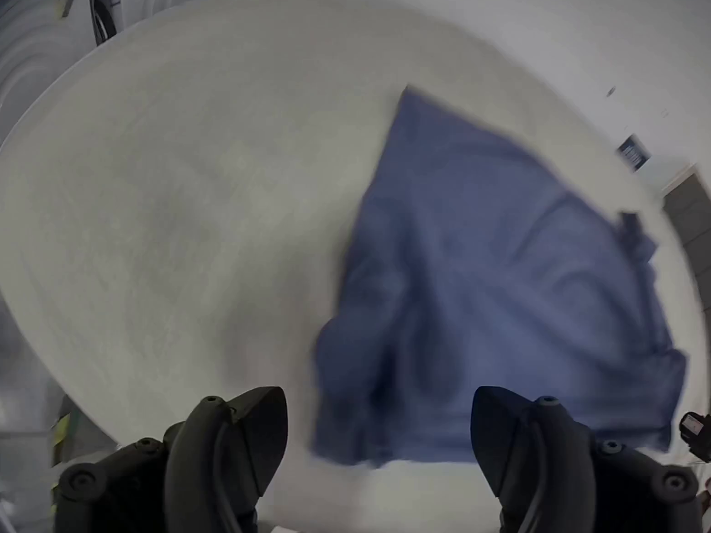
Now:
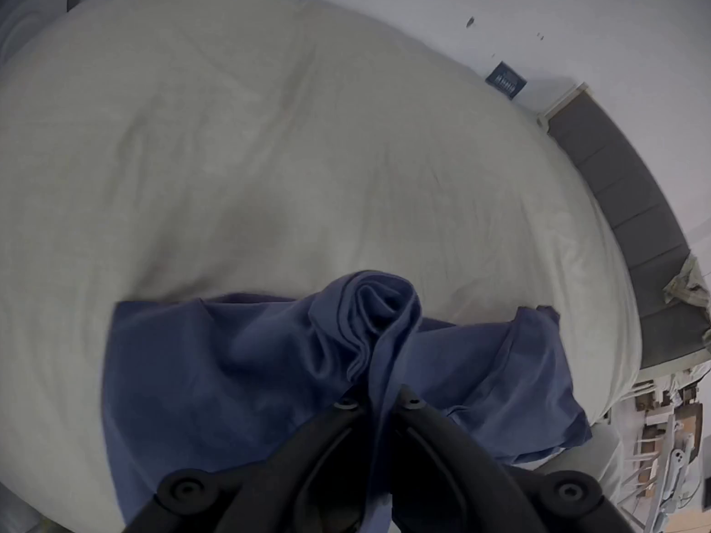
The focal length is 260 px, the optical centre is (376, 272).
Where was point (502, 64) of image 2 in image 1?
[633, 136]
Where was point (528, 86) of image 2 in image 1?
[651, 160]
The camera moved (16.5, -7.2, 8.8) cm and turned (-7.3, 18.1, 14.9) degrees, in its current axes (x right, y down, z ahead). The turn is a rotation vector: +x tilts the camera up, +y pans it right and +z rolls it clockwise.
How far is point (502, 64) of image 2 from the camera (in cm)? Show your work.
Same point in image 1: (633, 136)
Lens distortion: too large to triangulate
Depth ≈ 77.4 cm
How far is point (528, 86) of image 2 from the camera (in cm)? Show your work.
Same point in image 1: (651, 160)
Lens distortion: too large to triangulate
Depth ≈ 84.9 cm
